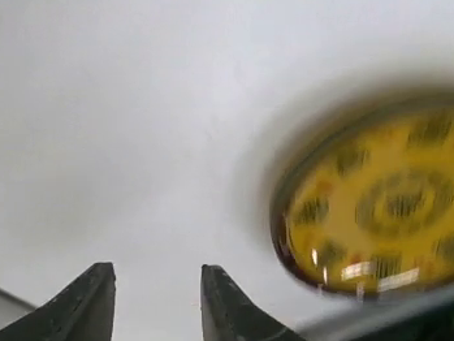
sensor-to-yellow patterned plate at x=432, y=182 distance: 28 centimetres
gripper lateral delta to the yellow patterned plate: Right: 15 centimetres
